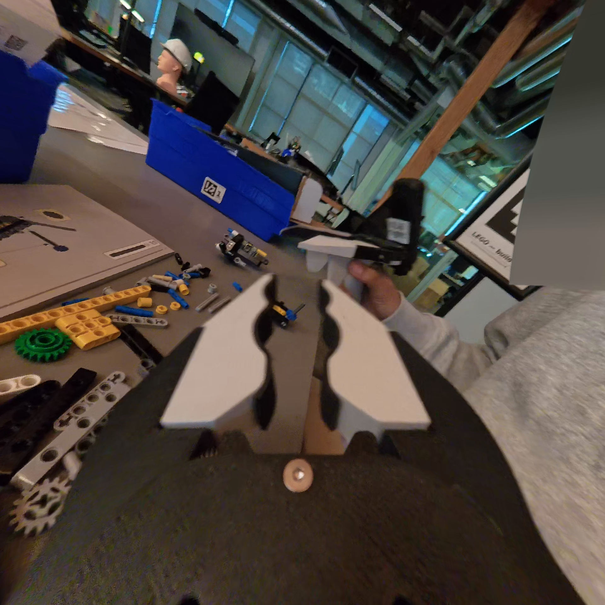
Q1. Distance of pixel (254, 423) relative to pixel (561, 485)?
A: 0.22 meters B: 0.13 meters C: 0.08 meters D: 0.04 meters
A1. A

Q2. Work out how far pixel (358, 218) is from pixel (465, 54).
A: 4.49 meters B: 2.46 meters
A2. B

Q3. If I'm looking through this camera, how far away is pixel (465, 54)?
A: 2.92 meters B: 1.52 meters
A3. A

